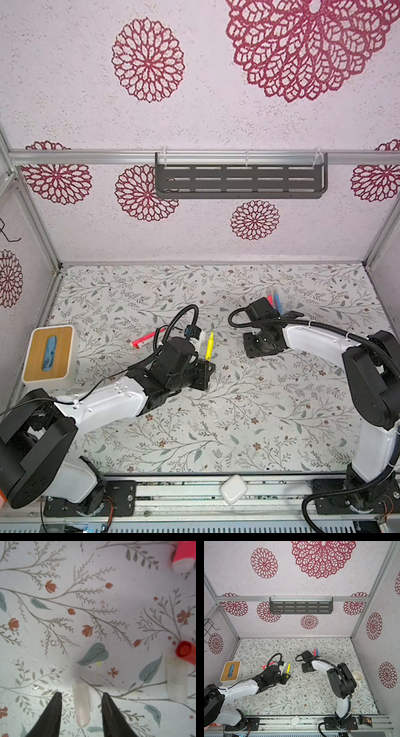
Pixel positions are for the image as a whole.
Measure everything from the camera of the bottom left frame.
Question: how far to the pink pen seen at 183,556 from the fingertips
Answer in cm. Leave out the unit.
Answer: 14.5

